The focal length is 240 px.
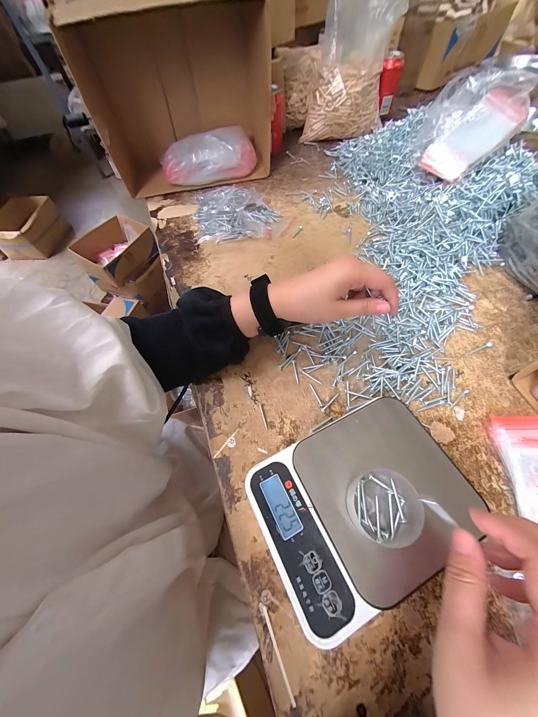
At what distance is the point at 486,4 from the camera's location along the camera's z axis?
0.770 metres

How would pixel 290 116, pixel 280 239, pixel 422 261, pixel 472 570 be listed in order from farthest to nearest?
pixel 290 116 > pixel 280 239 > pixel 422 261 > pixel 472 570

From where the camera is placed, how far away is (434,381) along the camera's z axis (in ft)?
1.024

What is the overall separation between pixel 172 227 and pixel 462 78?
0.567 metres

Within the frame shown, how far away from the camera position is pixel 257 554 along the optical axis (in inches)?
9.26

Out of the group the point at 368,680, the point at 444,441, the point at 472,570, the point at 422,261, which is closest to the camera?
the point at 472,570

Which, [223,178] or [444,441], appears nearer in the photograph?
[444,441]

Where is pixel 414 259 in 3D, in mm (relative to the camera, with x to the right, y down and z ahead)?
(231, -158, 388)

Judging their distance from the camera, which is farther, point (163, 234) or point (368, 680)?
point (163, 234)

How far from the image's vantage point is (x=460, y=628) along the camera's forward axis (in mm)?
134

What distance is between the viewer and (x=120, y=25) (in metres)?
0.359

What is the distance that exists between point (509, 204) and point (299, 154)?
0.476 metres

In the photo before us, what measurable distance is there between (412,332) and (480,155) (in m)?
0.364

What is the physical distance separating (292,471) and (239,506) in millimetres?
67

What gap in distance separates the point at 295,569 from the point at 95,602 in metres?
0.152

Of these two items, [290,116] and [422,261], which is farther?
[290,116]

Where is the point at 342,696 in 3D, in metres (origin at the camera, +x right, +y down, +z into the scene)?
(0.058, 0.264, 0.191)

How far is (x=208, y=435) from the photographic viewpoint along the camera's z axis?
0.293 m

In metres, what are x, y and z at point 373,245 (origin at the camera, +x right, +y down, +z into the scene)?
(0.182, -0.196, 0.425)

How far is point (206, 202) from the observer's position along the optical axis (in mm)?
500

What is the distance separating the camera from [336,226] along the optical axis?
47.7cm

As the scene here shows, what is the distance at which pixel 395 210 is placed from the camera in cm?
45.4

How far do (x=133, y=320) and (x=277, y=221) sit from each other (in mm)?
343
